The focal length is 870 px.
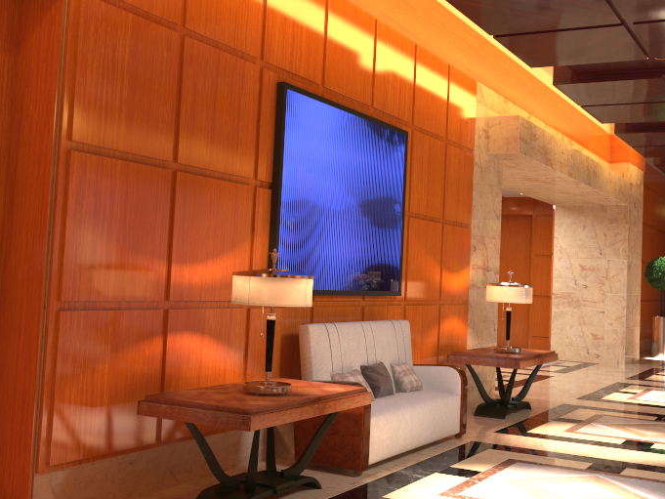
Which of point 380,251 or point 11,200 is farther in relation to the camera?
point 380,251

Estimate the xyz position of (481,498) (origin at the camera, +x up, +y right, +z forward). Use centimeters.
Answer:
(-147, 89, 514)

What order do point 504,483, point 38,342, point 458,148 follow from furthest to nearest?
point 458,148, point 504,483, point 38,342

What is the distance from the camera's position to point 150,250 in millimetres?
4876

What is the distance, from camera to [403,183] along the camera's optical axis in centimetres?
756

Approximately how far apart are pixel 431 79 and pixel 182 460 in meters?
4.48

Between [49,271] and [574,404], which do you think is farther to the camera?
[574,404]

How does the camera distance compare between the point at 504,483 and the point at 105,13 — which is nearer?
the point at 105,13

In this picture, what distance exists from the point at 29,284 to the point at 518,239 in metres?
14.2

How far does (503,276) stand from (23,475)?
14259 millimetres

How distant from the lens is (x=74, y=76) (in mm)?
4376

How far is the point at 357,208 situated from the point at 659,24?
2.69 m

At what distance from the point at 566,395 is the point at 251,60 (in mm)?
6331

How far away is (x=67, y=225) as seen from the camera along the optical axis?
14.3 ft

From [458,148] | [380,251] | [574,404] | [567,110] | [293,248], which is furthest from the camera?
[567,110]

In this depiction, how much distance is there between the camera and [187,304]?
5192 millimetres

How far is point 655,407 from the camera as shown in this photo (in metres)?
9.39

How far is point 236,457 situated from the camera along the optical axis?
18.7ft

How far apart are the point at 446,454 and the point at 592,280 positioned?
31.1 feet

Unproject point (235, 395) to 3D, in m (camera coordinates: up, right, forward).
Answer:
(-0.79, -0.52, 4.73)

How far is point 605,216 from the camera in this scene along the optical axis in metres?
15.0

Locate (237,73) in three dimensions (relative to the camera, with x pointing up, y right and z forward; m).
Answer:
(1.12, -0.60, 5.52)

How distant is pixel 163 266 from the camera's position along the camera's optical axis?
16.3 ft
